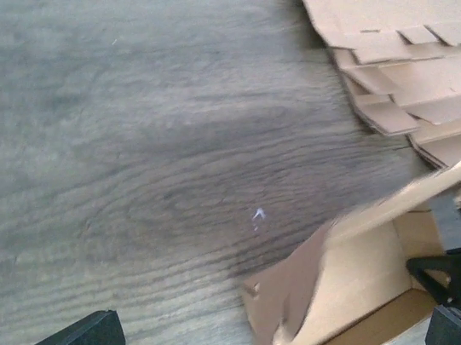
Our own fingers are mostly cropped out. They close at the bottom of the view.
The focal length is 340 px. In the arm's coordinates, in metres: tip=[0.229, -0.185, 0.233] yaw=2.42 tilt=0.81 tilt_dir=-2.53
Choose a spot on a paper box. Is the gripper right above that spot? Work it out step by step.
Paper box: at (342, 296)
Going straight down, the gripper lands at: (216, 327)
Gap right in the image ≈ 0.124 m
Gap up in the image ≈ 0.028 m
Image right, in the arm's axes = (cos(yaw), sin(yaw)) = (cos(2.42), sin(2.42)) = (-0.751, 0.661)
Image up, in the arm's axes = (-sin(yaw), cos(yaw)) = (-0.661, -0.751)
Move = gap right × image right + gap up × image up = 0.124 × (-0.751, 0.661) + 0.028 × (-0.661, -0.751) = (-0.112, 0.061) m
Goal = tip + move = (0.229, -0.185) + (-0.112, 0.061) = (0.117, -0.124) m
Length of the move = √((-0.112)² + 0.061²) = 0.128 m
Lined up (within 0.02 m)? 0.128 ≥ 0.02, so no
